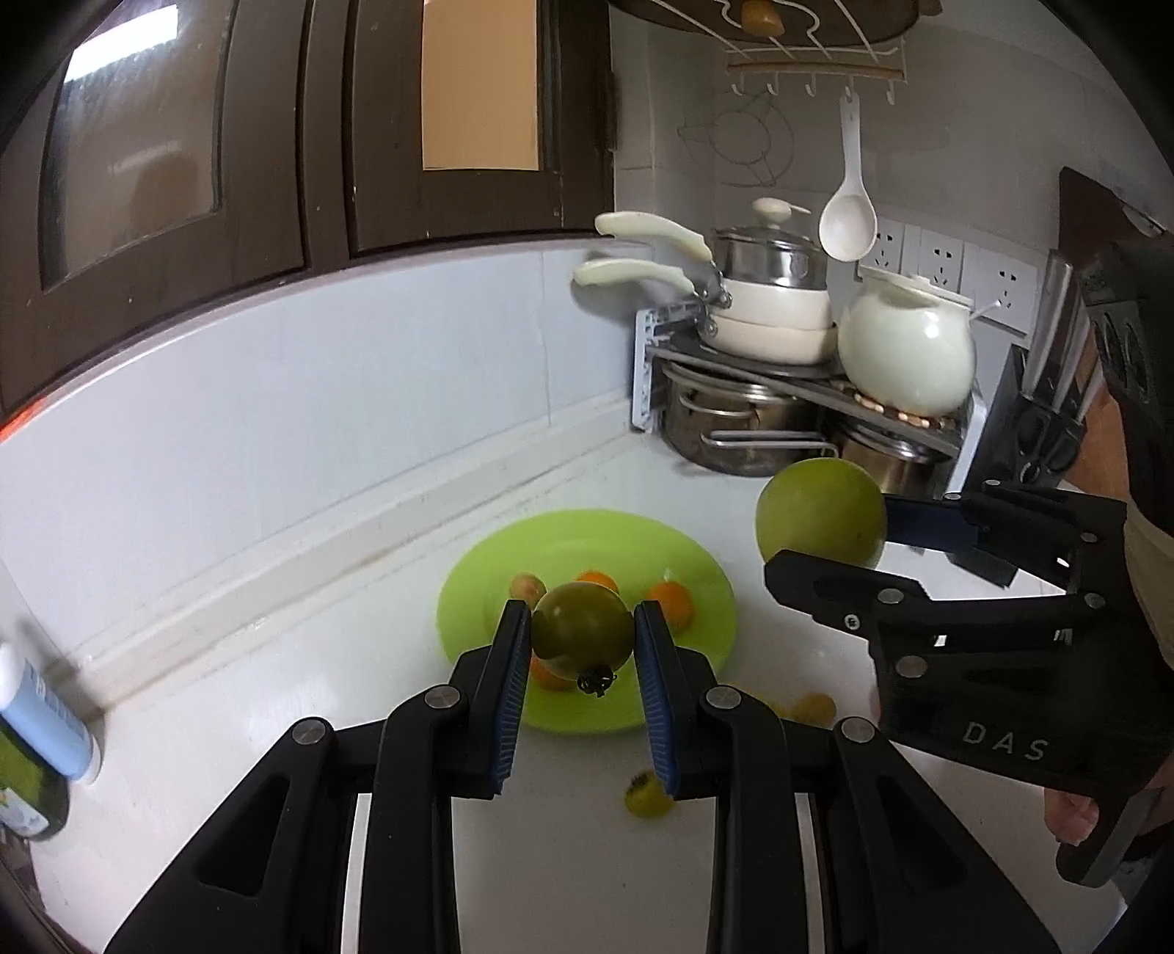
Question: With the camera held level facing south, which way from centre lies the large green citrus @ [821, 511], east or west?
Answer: west

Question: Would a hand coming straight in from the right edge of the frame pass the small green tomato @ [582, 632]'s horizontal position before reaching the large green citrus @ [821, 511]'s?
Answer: no

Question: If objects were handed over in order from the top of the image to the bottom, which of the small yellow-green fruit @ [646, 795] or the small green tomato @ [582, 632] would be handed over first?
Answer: the small green tomato

